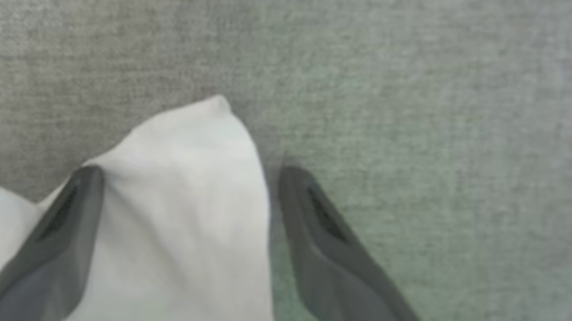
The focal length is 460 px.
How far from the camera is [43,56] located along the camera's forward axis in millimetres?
100

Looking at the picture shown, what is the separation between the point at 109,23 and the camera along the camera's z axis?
10.3 centimetres

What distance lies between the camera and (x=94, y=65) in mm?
103

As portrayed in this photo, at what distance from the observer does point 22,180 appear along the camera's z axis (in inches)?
3.98

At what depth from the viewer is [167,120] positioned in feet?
0.356

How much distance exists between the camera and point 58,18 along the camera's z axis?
0.326 ft

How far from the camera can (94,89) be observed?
4.09 inches

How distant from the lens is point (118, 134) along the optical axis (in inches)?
4.24
